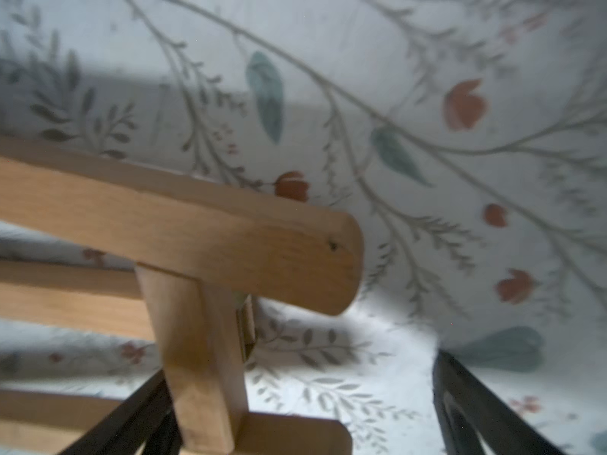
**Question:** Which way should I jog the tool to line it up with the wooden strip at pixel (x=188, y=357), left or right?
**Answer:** Left, as far as I can tell.

